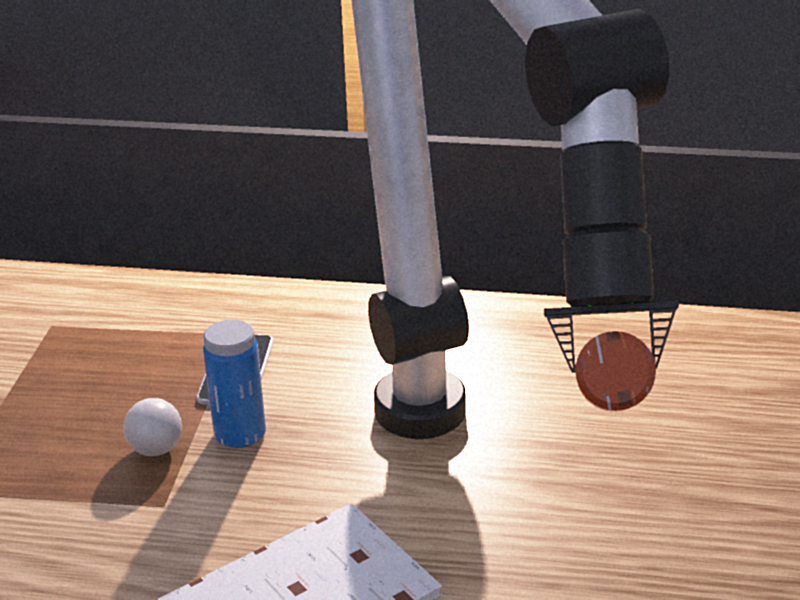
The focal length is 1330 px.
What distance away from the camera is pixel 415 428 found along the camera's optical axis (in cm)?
154.8

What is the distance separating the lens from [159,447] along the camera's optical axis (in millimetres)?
1516

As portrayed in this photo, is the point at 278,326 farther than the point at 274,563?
Yes

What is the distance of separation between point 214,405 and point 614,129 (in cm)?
64.0

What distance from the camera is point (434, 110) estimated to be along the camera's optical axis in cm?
429.8

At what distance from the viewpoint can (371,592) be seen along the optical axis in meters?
1.331

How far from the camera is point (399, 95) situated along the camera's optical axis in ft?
4.627

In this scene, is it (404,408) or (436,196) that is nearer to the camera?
(404,408)

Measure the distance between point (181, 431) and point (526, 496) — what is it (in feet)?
1.328

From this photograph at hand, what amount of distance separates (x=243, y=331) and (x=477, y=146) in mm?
564

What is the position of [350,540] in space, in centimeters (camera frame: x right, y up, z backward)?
(-5.2, -25.2, -139.7)

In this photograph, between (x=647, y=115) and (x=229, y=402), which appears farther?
(x=647, y=115)

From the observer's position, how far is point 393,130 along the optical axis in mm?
1423

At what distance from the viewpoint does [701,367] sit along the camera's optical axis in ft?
5.475

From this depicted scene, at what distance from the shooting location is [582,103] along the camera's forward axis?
1.092m

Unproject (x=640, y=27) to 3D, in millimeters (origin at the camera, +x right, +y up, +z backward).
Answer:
(199, 226, -1105)

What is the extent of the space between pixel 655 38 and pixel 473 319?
2.383 feet

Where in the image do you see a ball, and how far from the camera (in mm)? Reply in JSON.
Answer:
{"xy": [152, 427], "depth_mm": 1506}
